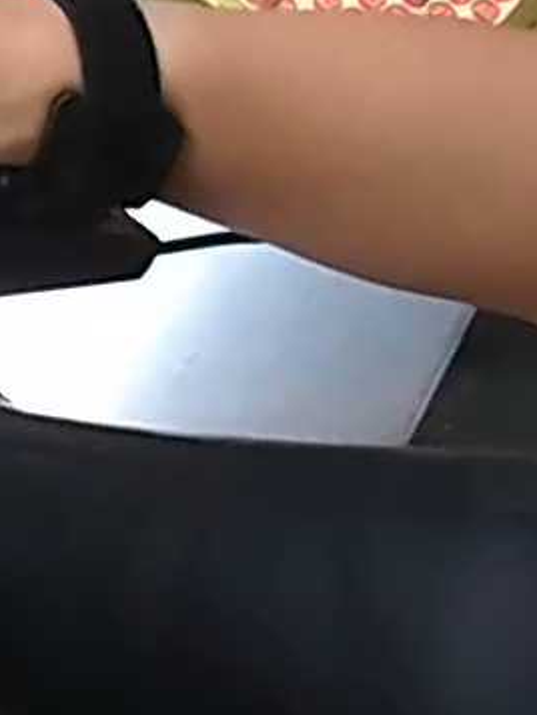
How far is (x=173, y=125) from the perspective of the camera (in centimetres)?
32.1

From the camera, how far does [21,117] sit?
0.987 feet

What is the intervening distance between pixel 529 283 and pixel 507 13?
225 mm

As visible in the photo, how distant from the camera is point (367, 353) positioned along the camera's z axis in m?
0.518

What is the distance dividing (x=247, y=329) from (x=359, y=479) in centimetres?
36.8

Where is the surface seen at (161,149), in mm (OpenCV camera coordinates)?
(-28, -55, 329)

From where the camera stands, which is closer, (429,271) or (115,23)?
(115,23)

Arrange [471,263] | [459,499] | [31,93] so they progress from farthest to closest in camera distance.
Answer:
[471,263] > [31,93] > [459,499]

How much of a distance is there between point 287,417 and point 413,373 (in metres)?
0.054

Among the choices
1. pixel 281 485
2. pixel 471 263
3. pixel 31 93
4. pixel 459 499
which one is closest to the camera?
pixel 459 499

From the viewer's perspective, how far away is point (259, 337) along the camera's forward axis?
51.1cm

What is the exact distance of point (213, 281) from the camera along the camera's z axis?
1.647ft

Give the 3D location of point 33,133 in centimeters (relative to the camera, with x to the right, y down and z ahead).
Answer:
(-5.8, -5.5, 30.5)

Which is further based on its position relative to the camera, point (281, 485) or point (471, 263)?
point (471, 263)

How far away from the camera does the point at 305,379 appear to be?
0.518 meters

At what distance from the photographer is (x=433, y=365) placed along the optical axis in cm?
52.2

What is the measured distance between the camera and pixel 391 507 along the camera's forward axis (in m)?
0.137

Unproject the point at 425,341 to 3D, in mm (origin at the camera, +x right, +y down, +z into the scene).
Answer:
(63, -7, 517)

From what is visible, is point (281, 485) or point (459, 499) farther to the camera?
point (281, 485)

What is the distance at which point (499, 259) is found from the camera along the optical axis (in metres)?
0.385

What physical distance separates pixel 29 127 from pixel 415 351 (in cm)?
25.2

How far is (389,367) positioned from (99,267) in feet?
0.593
